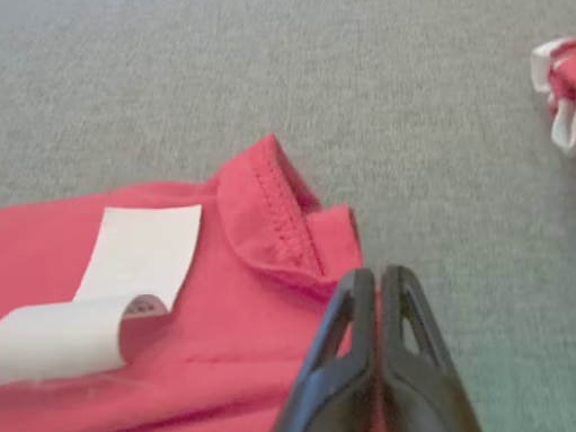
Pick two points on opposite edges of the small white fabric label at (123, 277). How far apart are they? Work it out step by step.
True size ~ 5.4 cm
Edge pixels: (26, 379), (192, 207)
Size in the image = sqrt((192 - 26)**2 + (379 - 207)**2) = 239 px
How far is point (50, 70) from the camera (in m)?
0.23
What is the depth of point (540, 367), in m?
0.14
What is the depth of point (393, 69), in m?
0.20
